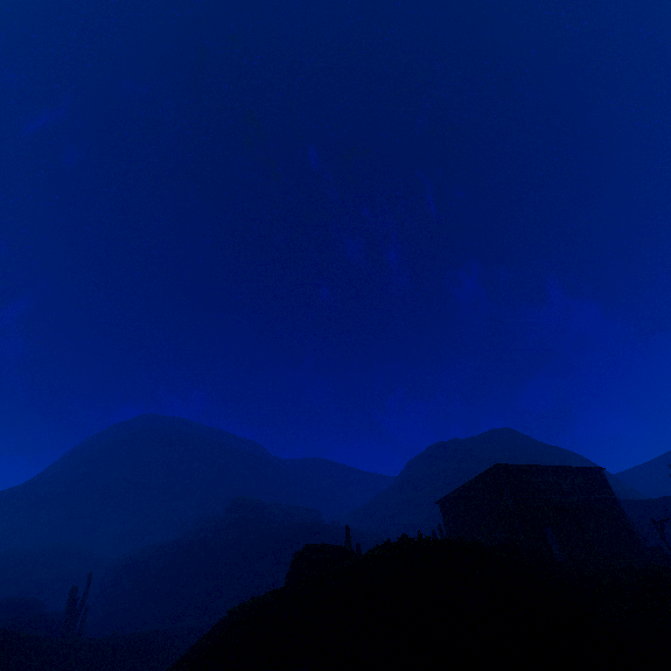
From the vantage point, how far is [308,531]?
50.2 metres

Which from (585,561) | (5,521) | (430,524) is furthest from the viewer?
(5,521)

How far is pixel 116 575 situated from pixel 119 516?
30.0m

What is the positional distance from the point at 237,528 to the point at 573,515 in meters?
46.0

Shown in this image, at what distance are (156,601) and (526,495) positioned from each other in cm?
4318

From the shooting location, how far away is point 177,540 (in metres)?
53.4

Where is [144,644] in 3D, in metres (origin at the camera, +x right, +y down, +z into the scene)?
(-15.47, 25.19, 31.00)

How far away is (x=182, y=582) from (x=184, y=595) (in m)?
2.22

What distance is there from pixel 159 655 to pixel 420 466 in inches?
2168

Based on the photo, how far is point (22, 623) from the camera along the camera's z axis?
34.4 m

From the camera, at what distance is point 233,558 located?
46633mm

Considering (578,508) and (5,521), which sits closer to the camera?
(578,508)

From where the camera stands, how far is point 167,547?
2049 inches

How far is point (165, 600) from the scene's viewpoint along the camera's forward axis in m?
43.3

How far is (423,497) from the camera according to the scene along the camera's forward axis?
63840mm

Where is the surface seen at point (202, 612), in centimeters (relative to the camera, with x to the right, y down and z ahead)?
(-1384, 2909, 3978)

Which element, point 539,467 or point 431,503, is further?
point 431,503

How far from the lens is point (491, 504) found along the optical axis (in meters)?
25.3

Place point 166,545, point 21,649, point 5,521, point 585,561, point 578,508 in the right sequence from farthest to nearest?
point 5,521
point 166,545
point 21,649
point 578,508
point 585,561

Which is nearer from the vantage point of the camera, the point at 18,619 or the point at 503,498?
the point at 503,498

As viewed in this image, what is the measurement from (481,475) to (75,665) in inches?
1195

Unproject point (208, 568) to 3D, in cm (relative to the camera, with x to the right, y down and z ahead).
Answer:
(-1524, 2828, 4581)

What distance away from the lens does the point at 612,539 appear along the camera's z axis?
79.9 ft
